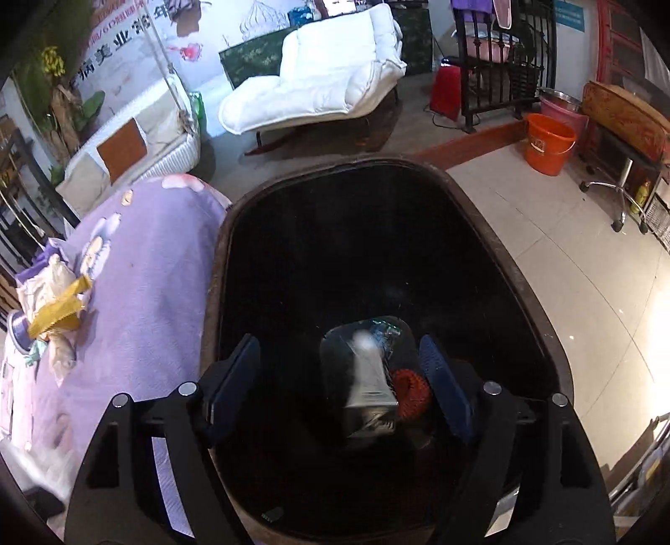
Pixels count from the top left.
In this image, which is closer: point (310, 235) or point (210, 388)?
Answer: point (210, 388)
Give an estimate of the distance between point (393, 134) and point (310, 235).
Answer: around 112.5cm
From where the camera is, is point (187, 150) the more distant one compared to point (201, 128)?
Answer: no
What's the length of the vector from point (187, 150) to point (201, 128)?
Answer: around 123.8cm
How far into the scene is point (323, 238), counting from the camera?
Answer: around 29.4cm
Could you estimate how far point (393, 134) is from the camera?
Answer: around 115.6cm
